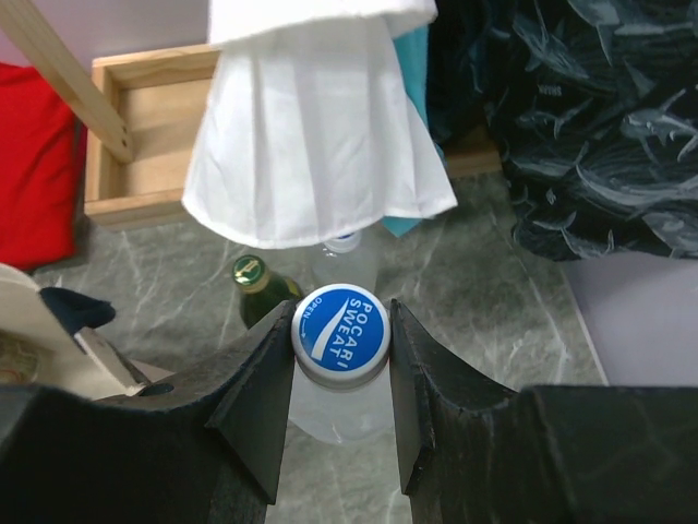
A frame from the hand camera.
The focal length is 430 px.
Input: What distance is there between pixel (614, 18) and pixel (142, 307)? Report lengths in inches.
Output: ~20.9 in.
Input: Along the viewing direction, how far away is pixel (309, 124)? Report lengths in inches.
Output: ~7.0 in.
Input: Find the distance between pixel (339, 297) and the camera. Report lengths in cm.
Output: ~13.3 cm.
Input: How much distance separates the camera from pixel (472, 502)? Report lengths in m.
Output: ~0.050 m.
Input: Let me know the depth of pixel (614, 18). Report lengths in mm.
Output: ~295 mm.
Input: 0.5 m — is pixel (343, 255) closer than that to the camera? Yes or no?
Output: Yes.
